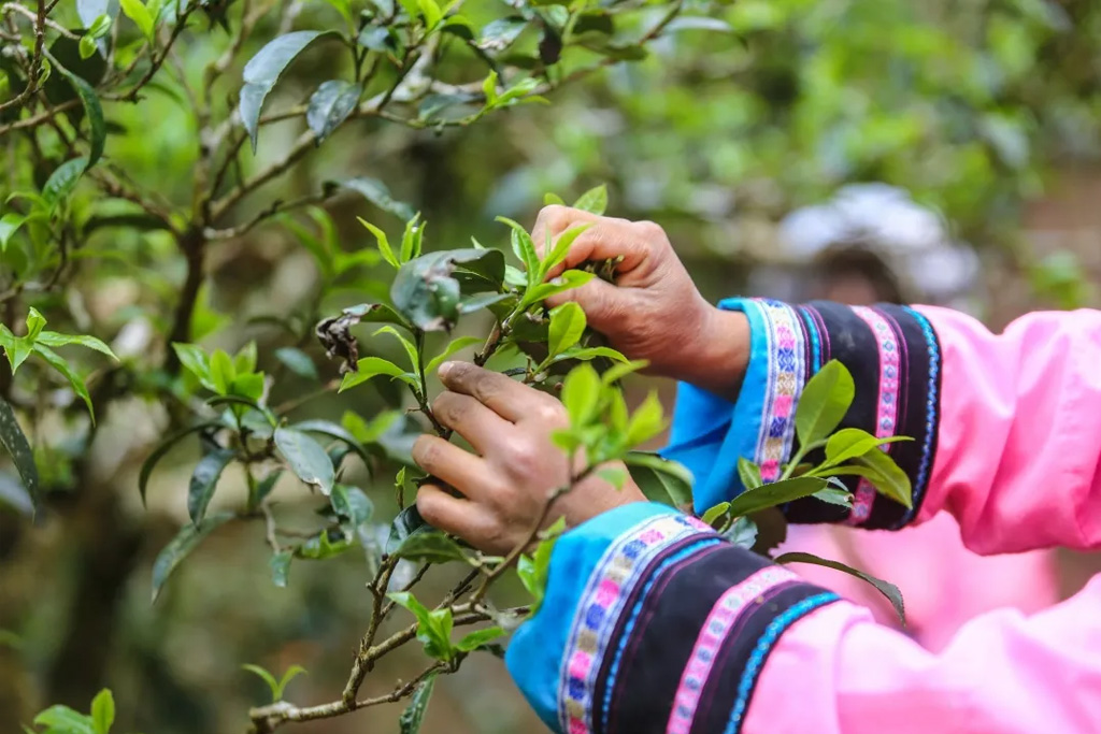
The estimated depth of the embroidered sleeve band seen at (x=781, y=383) from the camera is 0.813 m.
From the camera's viewpoint, the farther of the blue cuff seen at (x=740, y=419) and the point at (x=565, y=547) is the blue cuff seen at (x=740, y=419).
Of the pair the point at (x=913, y=401) and the point at (x=704, y=552), the one farther out is the point at (x=913, y=401).
From where the picture was taken, the point at (x=542, y=276) is about 0.684 m away.
The Euclidean distance from the embroidered sleeve band seen at (x=781, y=383) to the blue cuff seen at (x=740, y=419) measures 0.030 m.
The 3D distance between the point at (x=565, y=547) and the point at (x=704, y=552) comes to 0.065 m.
